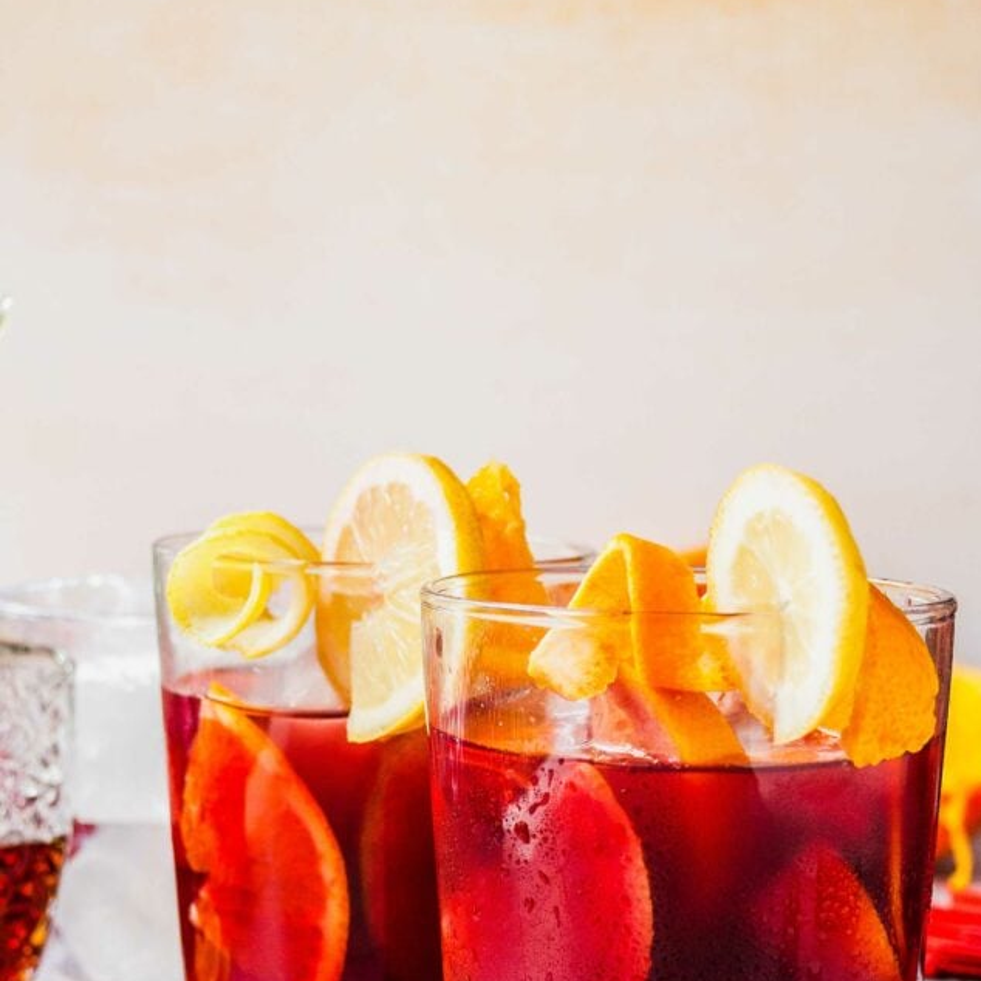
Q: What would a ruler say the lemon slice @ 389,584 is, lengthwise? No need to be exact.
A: 2 inches
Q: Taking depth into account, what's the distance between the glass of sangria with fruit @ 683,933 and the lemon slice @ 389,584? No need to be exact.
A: 4 inches
